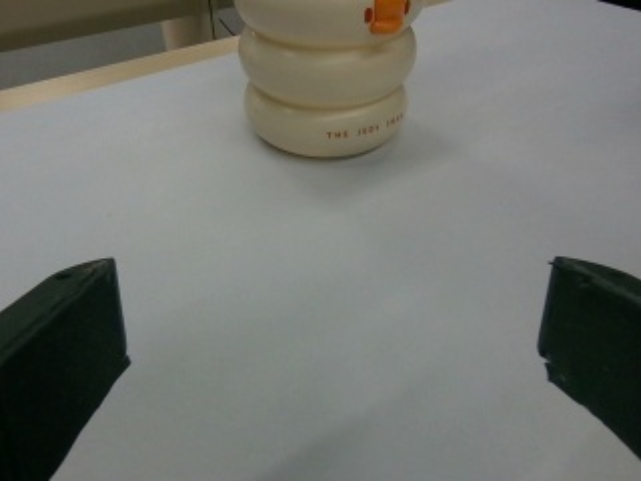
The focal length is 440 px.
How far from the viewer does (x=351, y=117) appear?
0.791ft

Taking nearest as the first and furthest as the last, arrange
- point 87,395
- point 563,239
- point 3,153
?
point 87,395, point 563,239, point 3,153

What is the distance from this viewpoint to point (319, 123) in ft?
0.793

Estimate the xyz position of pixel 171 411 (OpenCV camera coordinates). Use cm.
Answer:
(-5.3, 6.1, 15.1)

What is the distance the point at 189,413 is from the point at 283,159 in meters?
0.162

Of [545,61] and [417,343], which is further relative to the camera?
[545,61]

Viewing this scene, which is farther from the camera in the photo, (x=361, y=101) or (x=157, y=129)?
(x=157, y=129)

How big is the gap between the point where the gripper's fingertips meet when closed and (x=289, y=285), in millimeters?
84

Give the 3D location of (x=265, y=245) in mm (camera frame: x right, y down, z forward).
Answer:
(-27, 2, 212)

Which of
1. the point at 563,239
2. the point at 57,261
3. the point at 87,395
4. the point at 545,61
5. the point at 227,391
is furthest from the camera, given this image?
the point at 545,61

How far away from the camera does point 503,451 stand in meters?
0.147

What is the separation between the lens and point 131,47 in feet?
5.321

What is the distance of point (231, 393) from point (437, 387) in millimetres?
76

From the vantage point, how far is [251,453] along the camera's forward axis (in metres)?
0.143

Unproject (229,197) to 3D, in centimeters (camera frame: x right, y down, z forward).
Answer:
(-5.1, -2.4, 23.8)

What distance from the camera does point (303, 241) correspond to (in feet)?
0.707

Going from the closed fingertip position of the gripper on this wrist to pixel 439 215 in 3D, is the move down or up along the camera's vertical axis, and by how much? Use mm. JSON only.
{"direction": "up", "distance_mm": 21}

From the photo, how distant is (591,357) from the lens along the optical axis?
8.1 centimetres

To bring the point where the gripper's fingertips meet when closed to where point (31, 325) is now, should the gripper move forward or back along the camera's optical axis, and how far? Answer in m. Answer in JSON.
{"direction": "back", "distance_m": 0.054}

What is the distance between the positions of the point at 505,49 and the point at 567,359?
0.396 meters

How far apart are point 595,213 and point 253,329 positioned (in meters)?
0.192

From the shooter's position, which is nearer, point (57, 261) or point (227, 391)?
point (227, 391)

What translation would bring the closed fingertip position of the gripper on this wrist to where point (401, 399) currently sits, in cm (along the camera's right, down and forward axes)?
(2.6, 5.0, 4.5)

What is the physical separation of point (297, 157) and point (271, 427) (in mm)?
166

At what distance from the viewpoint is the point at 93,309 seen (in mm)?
72

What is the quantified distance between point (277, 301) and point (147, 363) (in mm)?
58

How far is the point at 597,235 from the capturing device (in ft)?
0.743
